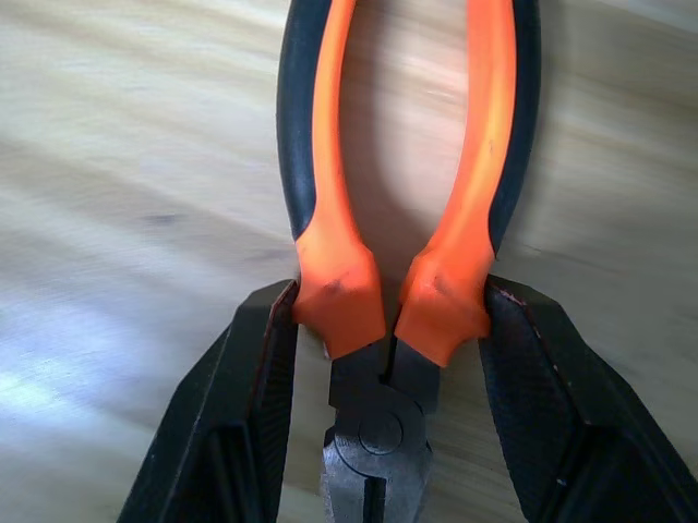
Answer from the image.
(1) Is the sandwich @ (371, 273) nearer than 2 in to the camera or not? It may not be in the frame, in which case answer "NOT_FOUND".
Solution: NOT_FOUND
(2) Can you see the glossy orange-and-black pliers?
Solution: yes
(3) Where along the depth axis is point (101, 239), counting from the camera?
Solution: 4.2 in
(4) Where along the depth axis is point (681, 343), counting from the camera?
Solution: 4.0 in
